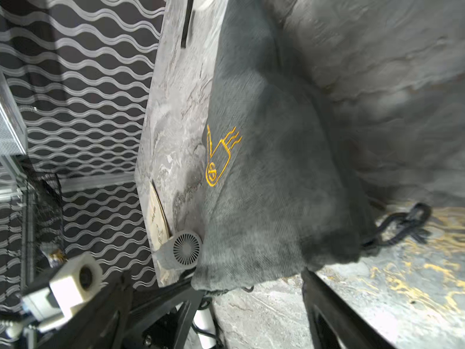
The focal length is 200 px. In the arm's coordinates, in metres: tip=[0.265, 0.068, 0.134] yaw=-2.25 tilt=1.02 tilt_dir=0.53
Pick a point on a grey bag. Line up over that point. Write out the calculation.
Grey bag: pixel (288, 218)
Going straight down, the gripper lands at: (272, 259)
Error right in the image ≈ 0.002 m
Error up in the image ≈ 0.022 m
Image right, in the arm's axes = (cos(yaw), sin(yaw)) = (cos(-2.25), sin(-2.25)) = (-0.628, -0.778)
Image up, in the arm's axes = (-sin(yaw), cos(yaw)) = (0.778, -0.628)
Move = error right * image right + error up * image up = 0.002 * (-0.628, -0.778) + 0.022 * (0.778, -0.628) = (0.016, -0.015) m
New position = tip + move = (0.265, 0.068) + (0.016, -0.015) = (0.281, 0.053) m
Distance to move = sqrt(0.016^2 + (-0.015)^2) = 0.022 m
Lined up already (within 0.02 m)? 0.022 >= 0.02, so no
